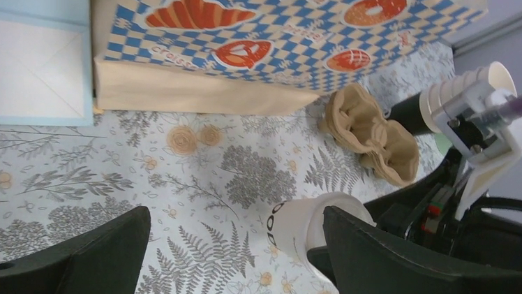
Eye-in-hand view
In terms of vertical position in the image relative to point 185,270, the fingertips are further up.
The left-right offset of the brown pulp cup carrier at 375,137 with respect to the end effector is 22.0 centimeters to the right.
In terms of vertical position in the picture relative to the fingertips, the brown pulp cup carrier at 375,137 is further up.
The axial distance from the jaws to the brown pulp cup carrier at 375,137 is 27.7 centimeters.
